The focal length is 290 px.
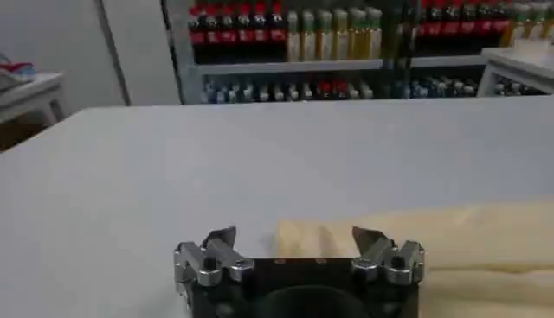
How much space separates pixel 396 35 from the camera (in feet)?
3.89

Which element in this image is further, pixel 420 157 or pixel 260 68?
pixel 260 68

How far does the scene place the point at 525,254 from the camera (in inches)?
9.76

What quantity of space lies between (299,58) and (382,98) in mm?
435

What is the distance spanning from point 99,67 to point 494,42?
2.28 metres

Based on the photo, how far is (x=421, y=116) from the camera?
0.54m

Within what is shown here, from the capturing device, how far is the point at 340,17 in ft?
4.10

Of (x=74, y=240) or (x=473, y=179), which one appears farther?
(x=473, y=179)

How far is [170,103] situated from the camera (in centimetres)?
202.6

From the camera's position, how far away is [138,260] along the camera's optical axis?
0.858 ft

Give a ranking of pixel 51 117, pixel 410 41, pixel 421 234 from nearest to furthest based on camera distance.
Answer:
1. pixel 421 234
2. pixel 410 41
3. pixel 51 117

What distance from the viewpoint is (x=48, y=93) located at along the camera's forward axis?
925 mm

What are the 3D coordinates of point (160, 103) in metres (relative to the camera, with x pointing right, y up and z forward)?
(-0.834, 0.425, 2.026)

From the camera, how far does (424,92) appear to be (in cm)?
137.1

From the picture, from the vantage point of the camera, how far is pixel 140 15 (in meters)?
1.76

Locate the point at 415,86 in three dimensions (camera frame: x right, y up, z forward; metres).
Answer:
(0.693, 0.382, 1.427)

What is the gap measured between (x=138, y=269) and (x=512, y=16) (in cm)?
168.1

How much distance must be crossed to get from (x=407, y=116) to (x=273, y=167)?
1.003ft

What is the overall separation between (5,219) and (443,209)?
0.48m

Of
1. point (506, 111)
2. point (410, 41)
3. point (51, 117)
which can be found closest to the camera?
point (506, 111)

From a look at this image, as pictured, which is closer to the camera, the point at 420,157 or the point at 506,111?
the point at 420,157

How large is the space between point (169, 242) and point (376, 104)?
490mm

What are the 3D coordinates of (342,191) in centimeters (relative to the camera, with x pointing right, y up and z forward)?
(7.8, -3.4, 34.5)
